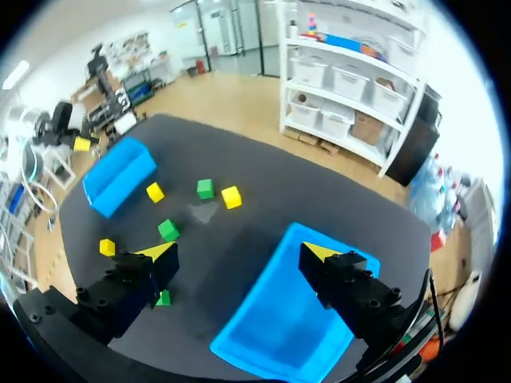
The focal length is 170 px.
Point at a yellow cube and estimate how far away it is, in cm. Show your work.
Pixel: (231, 195)
Edge pixels: (228, 188), (235, 207)
Size in pixels = sqrt((235 - 228)^2 + (207 - 188)^2) = 20 px
Physical size ≈ 4.1 cm
Depth = focal length * physical size / size in pixels = 170 * 4.1 / 20 = 34.8 cm
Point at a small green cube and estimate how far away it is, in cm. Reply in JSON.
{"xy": [164, 301], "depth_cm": 21.8}
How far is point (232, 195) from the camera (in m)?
0.334
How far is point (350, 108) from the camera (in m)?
1.166
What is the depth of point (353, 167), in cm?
130.0
